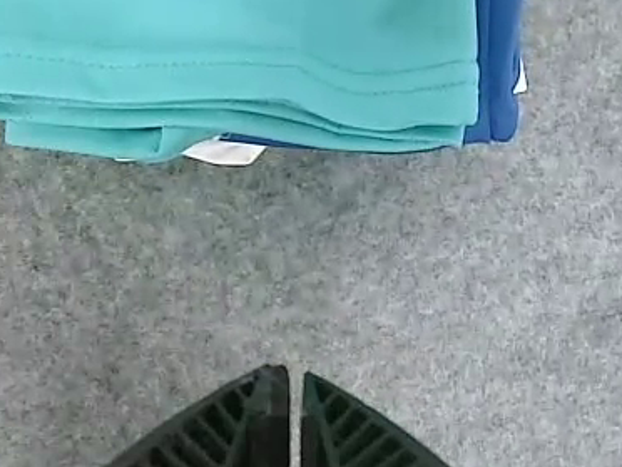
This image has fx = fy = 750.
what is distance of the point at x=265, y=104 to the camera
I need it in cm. The camera is 21.1 cm from the point at x=265, y=104.
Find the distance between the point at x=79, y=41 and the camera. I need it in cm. Approximately 21.0 cm.
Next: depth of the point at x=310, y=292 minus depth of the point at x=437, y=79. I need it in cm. The point at x=310, y=292 is 6.3 cm farther back.
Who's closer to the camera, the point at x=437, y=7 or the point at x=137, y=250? The point at x=437, y=7 is in front.
